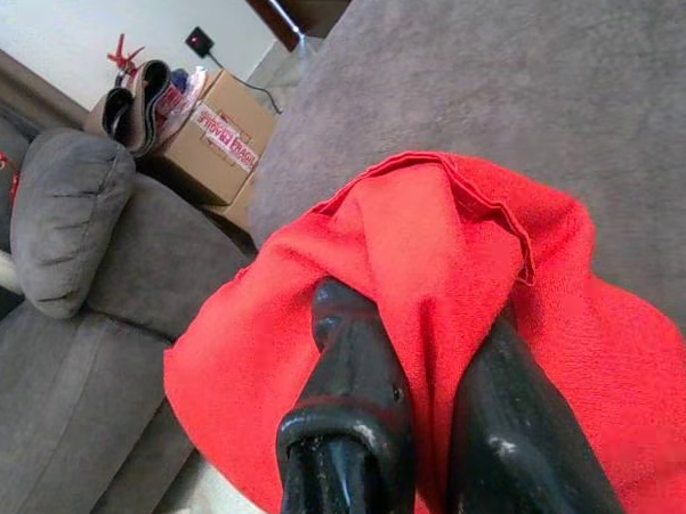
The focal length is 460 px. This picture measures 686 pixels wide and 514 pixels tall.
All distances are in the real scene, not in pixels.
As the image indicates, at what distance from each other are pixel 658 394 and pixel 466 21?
0.637 ft

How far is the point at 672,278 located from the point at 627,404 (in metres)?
0.123

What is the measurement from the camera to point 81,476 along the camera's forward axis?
0.747m

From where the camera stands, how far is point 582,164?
188 millimetres

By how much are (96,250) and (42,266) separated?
0.073 meters

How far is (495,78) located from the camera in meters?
0.207

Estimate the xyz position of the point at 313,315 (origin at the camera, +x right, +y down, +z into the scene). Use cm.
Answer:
(-0.6, 1.2, 9.7)

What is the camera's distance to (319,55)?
0.985 ft

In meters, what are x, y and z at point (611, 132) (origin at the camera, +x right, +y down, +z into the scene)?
(0.112, -0.052, 0.190)

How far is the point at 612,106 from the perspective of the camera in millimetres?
192

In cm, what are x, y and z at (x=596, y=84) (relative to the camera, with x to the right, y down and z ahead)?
(10.8, -7.4, 19.5)

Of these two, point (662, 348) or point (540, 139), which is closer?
point (662, 348)

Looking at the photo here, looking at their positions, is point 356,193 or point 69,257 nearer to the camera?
point 356,193

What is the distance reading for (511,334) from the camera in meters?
0.067

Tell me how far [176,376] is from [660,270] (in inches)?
7.36

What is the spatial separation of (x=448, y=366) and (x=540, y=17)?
0.684 feet

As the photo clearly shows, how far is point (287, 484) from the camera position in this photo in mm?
57

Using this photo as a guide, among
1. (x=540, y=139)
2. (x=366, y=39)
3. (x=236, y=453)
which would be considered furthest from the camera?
(x=366, y=39)

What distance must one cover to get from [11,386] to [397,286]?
87.6 centimetres

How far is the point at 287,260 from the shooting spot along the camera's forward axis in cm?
11.5

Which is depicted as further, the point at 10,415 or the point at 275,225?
the point at 10,415

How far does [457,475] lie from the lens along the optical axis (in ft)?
0.199

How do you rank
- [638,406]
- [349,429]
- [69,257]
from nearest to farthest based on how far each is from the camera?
[349,429] < [638,406] < [69,257]
